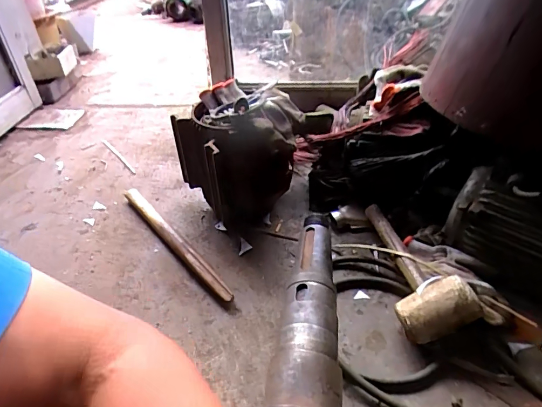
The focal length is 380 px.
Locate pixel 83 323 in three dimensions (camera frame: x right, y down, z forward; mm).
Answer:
(-102, 65, 200)

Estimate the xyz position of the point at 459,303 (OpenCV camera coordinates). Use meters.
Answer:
(0.261, 0.139, 0.562)

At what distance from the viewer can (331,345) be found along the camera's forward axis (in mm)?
454

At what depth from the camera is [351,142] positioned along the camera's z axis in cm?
79.6

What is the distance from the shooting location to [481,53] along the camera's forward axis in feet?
1.86

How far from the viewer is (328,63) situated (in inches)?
50.78

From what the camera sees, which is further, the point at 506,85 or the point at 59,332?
the point at 506,85

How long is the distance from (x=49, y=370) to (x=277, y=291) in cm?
53.7

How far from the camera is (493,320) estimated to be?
0.60m

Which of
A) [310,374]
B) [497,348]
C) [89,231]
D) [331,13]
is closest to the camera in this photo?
[310,374]

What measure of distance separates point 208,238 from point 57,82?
1123mm

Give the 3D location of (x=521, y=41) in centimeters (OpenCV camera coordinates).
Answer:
(31.8, -20.7, 52.2)

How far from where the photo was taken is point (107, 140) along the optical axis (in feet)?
3.77

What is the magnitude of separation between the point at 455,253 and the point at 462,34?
1.161ft

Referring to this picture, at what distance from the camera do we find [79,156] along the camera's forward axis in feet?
3.65

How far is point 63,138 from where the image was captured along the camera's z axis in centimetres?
119.3

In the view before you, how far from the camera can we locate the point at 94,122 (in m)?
1.30

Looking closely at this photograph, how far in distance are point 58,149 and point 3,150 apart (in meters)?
0.18

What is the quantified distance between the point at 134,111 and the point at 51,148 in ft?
0.97

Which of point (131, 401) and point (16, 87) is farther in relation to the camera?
point (16, 87)

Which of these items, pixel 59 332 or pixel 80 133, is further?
pixel 80 133

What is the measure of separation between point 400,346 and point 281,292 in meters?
0.21

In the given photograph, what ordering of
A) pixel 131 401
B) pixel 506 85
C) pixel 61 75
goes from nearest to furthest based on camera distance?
pixel 131 401, pixel 506 85, pixel 61 75
